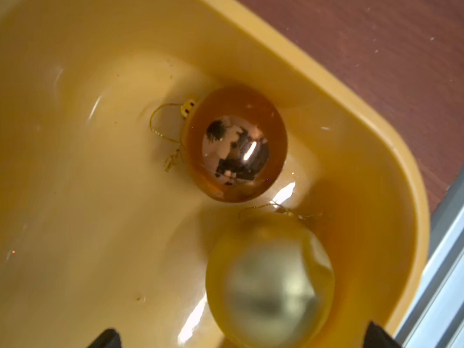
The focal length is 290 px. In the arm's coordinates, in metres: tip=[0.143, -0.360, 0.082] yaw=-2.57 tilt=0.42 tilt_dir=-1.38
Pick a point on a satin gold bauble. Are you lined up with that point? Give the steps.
Satin gold bauble: pixel (269, 266)
Spot straight below the gripper: (234, 297)
Gap right in the image ≈ 0.014 m
Gap up in the image ≈ 0.012 m
Image right, in the arm's axes = (cos(yaw), sin(yaw)) = (cos(-2.57), sin(-2.57)) = (-0.841, -0.541)
Image up, in the arm's axes = (-sin(yaw), cos(yaw)) = (0.541, -0.841)
Move = gap right · image right + gap up · image up = 0.014 · (-0.841, -0.541) + 0.012 · (0.541, -0.841) = (-0.005, -0.018) m
Goal = tip + move = (0.143, -0.360) + (-0.005, -0.018) = (0.138, -0.378) m
Length of the move = √((-0.005)² + (-0.018)²) = 0.019 m
Lined up (within 0.02 m)? 0.019 < 0.02, so yes
